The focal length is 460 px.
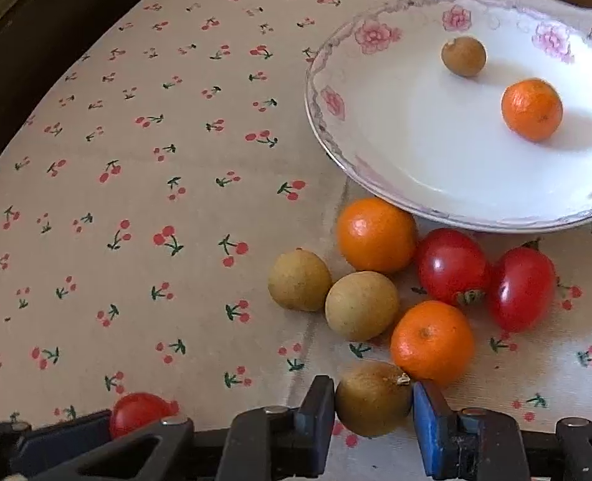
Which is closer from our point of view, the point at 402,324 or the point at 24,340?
the point at 402,324

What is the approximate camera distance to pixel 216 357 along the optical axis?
19.9 cm

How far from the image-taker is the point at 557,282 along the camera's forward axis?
171mm

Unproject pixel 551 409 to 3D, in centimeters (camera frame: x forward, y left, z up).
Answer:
(16.0, -10.3, -6.9)

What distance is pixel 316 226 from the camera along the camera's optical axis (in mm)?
223

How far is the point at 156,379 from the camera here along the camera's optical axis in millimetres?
198

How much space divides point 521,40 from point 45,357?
33.1cm

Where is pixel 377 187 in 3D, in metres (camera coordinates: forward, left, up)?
(0.189, -0.033, 0.022)

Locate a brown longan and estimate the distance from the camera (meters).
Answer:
[372,397], 0.131 meters

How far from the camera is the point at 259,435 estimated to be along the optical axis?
0.085 metres

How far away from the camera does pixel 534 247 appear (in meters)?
0.185

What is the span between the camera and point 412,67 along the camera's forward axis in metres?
0.261

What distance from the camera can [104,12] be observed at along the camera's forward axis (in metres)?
0.392

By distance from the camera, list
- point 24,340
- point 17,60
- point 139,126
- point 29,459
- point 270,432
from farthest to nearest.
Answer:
point 17,60
point 139,126
point 24,340
point 29,459
point 270,432

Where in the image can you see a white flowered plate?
[386,172]

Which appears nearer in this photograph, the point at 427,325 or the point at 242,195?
the point at 427,325

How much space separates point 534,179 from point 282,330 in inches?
5.63

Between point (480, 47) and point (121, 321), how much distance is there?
243 mm

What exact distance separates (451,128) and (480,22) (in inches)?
3.60
